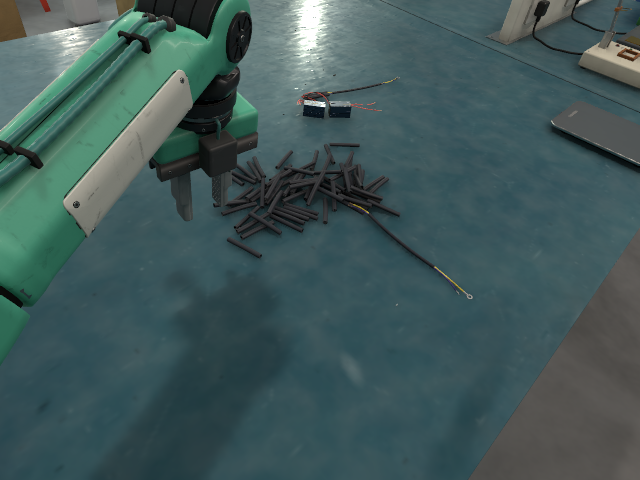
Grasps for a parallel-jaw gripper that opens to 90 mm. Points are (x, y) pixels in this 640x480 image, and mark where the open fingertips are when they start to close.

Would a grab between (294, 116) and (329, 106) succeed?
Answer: Yes

